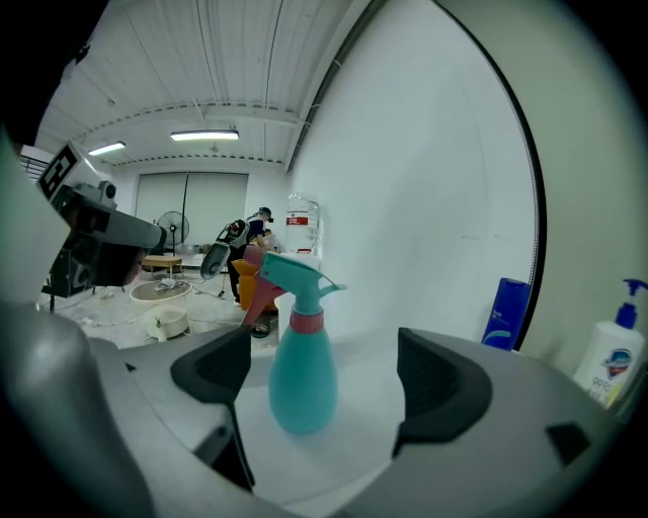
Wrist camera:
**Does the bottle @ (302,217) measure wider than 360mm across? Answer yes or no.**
No

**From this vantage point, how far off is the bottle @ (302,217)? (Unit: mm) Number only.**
1064

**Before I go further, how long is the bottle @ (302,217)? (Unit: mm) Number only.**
432

